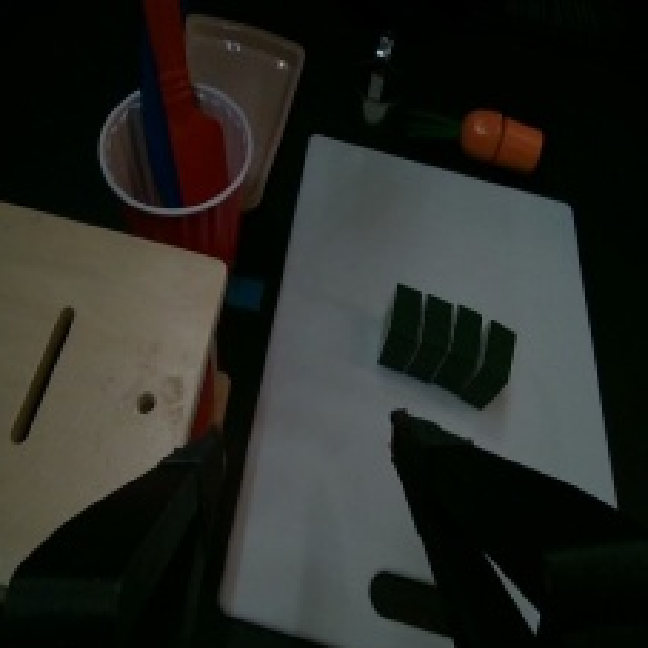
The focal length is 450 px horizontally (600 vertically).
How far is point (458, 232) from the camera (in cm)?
40.1
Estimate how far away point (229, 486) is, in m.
0.299
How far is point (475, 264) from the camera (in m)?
0.389
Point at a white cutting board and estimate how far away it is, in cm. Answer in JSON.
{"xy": [321, 512], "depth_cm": 29.8}
